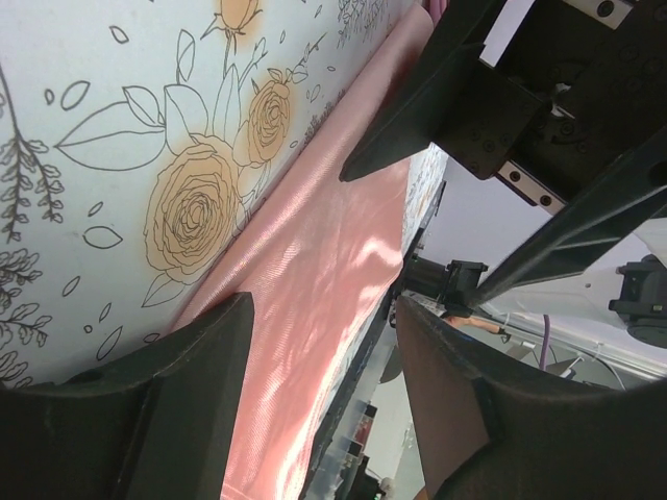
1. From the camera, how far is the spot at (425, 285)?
68.3 centimeters
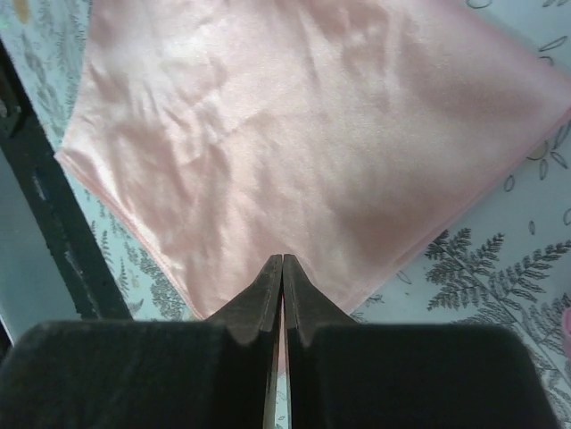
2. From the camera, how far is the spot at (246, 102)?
18.5 centimeters
